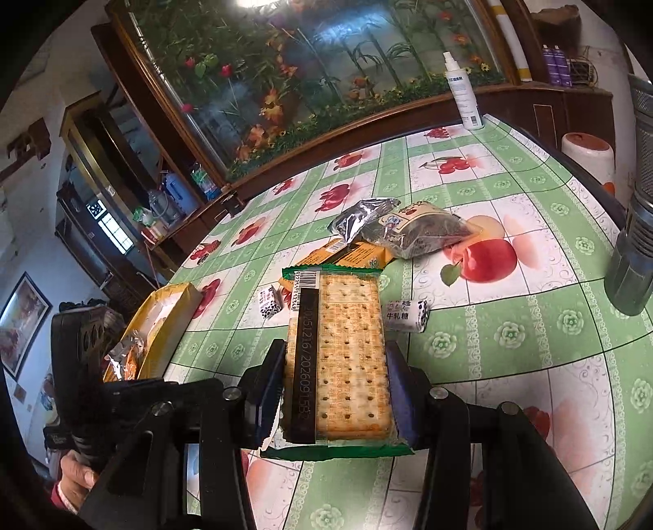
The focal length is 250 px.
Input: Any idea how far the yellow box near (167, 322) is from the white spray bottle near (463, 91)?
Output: Roughly 65.8 centimeters.
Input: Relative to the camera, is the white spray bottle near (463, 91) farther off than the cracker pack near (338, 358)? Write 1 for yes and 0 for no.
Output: 1
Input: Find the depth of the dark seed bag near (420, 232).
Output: It's about 19.5 centimeters away.
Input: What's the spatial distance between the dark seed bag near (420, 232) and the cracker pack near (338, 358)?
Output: ~13.5 centimeters
